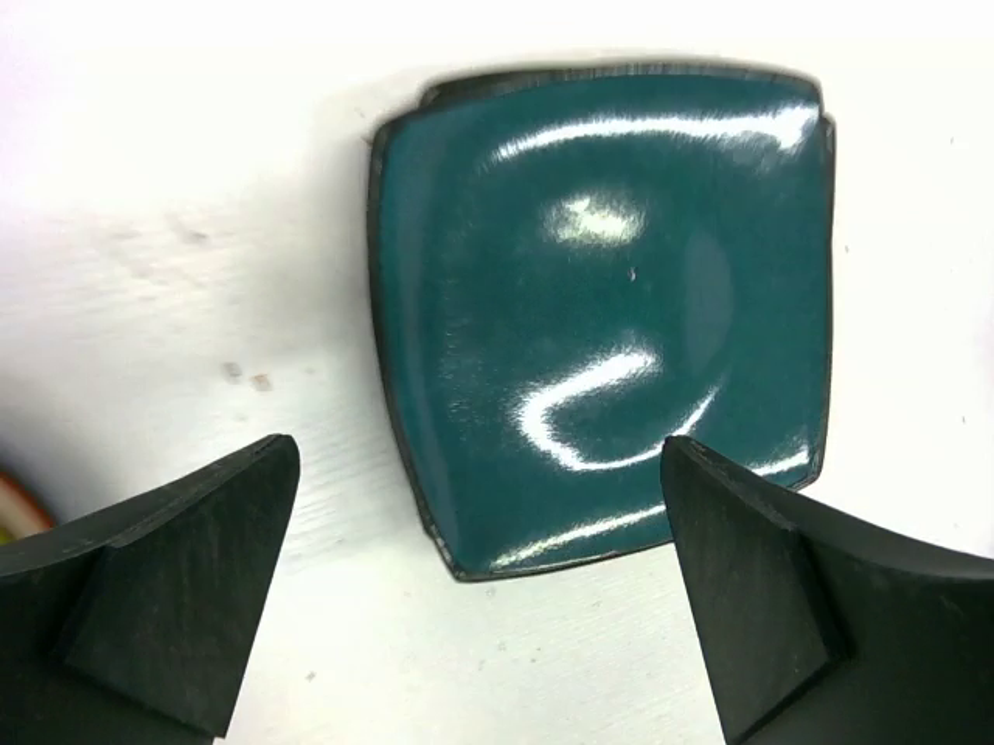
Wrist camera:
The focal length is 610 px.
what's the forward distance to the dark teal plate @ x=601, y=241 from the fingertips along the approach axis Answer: Approximately 11.2 centimetres
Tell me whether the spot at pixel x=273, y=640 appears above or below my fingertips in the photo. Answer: Below
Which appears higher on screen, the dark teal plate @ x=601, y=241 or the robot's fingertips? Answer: The dark teal plate @ x=601, y=241
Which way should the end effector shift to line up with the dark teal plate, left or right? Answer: Right
